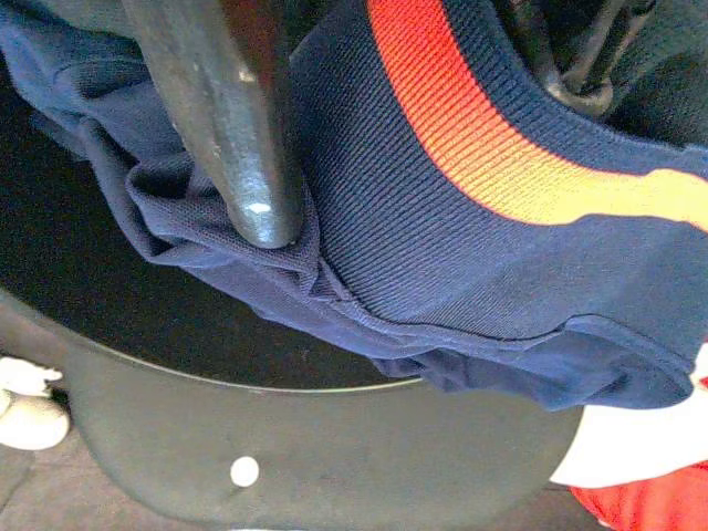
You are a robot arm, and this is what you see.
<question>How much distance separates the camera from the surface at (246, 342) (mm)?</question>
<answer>302 mm</answer>
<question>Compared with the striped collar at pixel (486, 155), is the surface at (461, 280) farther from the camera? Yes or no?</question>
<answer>Yes</answer>
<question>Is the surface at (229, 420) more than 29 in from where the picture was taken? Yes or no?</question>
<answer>No</answer>
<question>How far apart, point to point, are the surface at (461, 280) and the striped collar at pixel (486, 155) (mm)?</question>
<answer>38 mm</answer>
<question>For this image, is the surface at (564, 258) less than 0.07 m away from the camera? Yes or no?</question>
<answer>No</answer>
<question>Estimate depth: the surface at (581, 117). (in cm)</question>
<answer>7 cm</answer>
